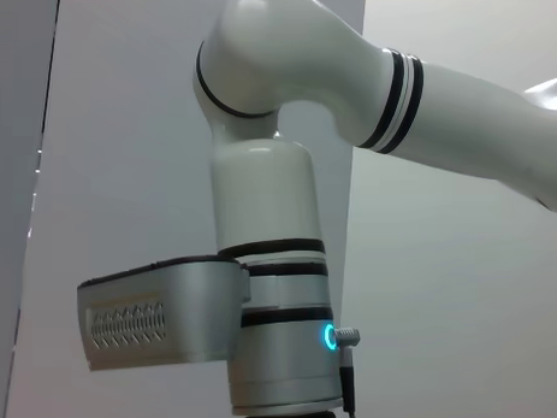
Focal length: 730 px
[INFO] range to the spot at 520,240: 2.40 m
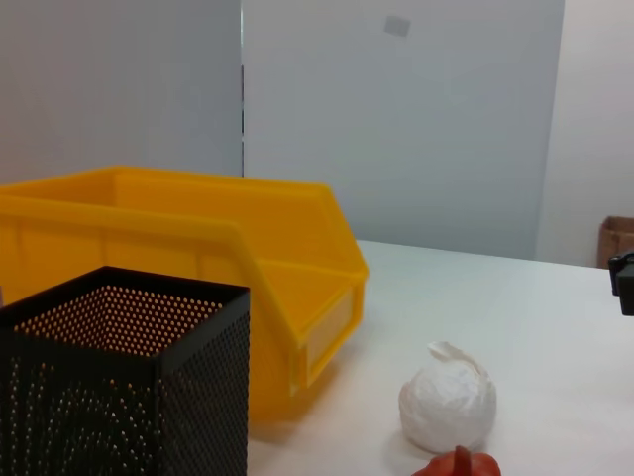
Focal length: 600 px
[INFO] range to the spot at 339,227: 0.43 m
